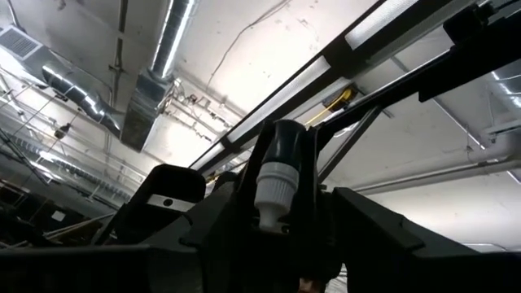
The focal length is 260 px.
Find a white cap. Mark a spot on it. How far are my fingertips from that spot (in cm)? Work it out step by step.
Where the fingertips would meet: at (287, 195), depth ~ 11.0 cm
White cap: at (278, 179), depth ~ 9.9 cm
Ahead = object depth - fingertip depth = 9.9 - 11.0 = -1.1 cm
Right of the fingertips ~ -0.4 cm
Down from the fingertips ~ -0.8 cm
Distance = sqrt(ahead**2 + right**2 + down**2) = sqrt((-1.1)**2 + (-0.4)**2 + (-0.8)**2) = 1.4 cm
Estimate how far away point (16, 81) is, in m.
4.008
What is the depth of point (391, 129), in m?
2.392
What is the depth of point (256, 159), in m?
0.113
